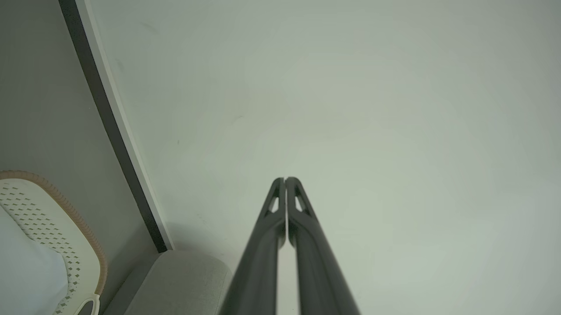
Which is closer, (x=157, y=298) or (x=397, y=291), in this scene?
(x=157, y=298)

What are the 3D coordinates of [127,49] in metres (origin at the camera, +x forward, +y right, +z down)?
(0.487, -0.360, -0.277)

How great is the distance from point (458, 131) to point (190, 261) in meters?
0.86

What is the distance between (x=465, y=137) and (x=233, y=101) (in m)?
0.63

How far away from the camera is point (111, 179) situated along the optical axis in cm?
60.9

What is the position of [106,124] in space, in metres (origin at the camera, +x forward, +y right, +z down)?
(0.574, -0.479, -0.115)

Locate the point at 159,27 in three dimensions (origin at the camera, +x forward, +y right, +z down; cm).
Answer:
(46.4, -27.1, -31.1)

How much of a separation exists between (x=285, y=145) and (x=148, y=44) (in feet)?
1.34

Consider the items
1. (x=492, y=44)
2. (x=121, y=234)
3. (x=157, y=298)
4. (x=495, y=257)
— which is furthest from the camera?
(x=495, y=257)

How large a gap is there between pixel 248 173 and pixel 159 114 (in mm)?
290

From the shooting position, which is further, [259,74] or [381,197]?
[381,197]

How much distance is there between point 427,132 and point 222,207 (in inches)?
25.86

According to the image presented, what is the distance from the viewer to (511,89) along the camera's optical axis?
0.49m

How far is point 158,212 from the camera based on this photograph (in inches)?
29.09

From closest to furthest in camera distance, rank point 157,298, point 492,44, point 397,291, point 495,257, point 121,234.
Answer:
point 492,44 → point 157,298 → point 121,234 → point 495,257 → point 397,291

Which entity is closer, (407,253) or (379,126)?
(379,126)

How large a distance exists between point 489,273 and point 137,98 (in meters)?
1.42

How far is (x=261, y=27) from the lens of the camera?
1.514 ft

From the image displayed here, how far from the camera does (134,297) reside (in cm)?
56.1

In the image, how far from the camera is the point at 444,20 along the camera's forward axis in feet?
1.44

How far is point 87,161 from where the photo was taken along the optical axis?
0.53 m

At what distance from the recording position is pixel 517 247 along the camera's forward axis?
2.477 ft

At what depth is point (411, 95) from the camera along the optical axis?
0.52 metres
